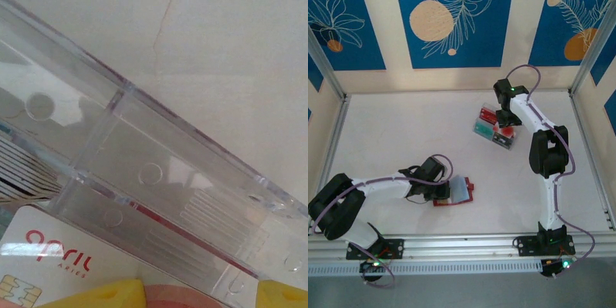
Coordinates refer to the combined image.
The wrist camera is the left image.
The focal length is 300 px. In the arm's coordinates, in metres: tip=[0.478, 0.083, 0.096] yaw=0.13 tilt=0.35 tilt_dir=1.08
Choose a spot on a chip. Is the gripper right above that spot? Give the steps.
Chip: at (18, 291)
Going straight down, the gripper lands at: (196, 288)
Gap right in the picture: about -0.053 m
Gap up in the picture: about 0.004 m
Picture right, in the arm's axes = (cos(yaw), sin(yaw)) = (cos(0.13), sin(0.13)) = (0.992, 0.130)
Picture up, in the arm's axes = (-sin(yaw), cos(yaw)) = (-0.130, 0.992)
Move = gap right * picture right + gap up * picture up = -0.053 * (0.992, 0.130) + 0.004 * (-0.130, 0.992) = (-0.053, -0.003) m
Goal = tip + move = (0.478, 0.083) + (-0.053, -0.003) = (0.425, 0.080) m
Length of the move = sqrt((-0.053)^2 + (-0.003)^2) = 0.053 m
Lined up (within 0.02 m)? 0.053 >= 0.02, so no
